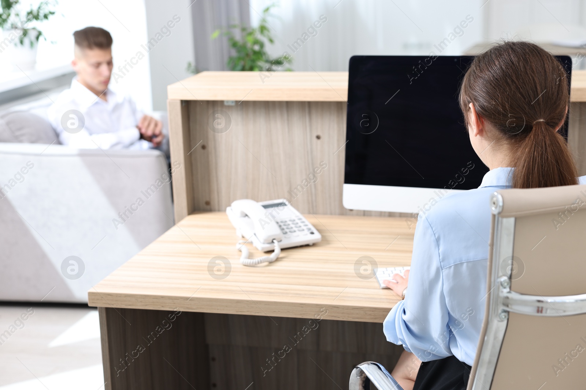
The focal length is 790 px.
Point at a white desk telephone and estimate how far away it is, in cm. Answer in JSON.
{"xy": [269, 228], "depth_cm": 215.0}
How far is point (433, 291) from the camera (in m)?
1.614
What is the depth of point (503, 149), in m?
1.650
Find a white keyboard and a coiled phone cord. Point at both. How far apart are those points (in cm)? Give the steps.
White keyboard: pixel (388, 274), depth ≈ 197.9 cm
Coiled phone cord: pixel (259, 259), depth ≈ 207.0 cm
Gap in the image plane ≈ 32.8 cm
Depth gap = 207.0 − 197.9 = 9.1 cm
Total distance = √(gap in the image plane² + depth gap²) = √(32.8² + 9.1²) = 34.0 cm
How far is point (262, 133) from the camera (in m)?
2.429
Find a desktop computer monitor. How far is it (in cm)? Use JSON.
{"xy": [409, 132], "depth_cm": 215.4}
